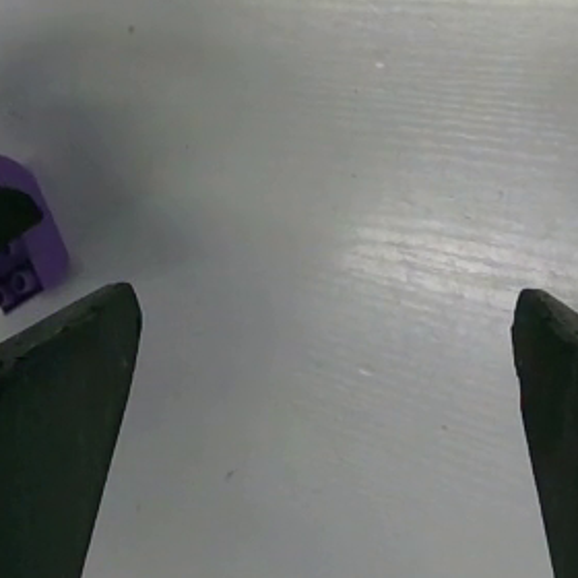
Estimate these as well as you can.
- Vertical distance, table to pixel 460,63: 0.0 centimetres
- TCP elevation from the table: 11.3 centimetres
